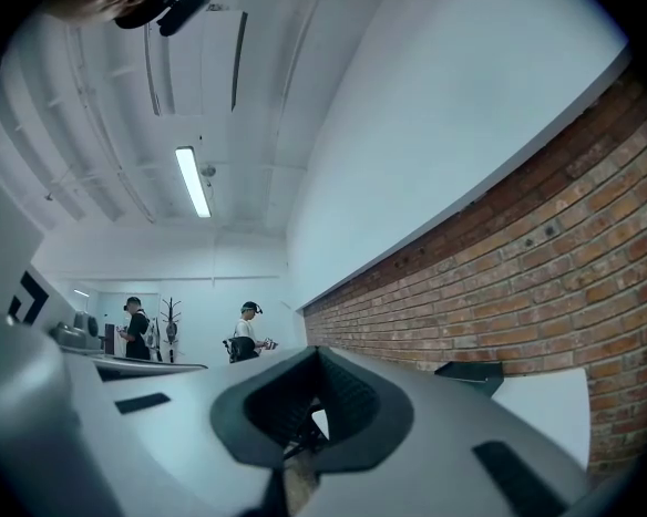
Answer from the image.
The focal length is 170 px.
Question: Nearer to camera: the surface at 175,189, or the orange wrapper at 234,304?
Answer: There isn't an orange wrapper in this view.

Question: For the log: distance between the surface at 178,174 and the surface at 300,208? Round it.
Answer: 201 centimetres

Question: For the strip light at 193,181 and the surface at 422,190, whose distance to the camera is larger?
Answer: the strip light at 193,181

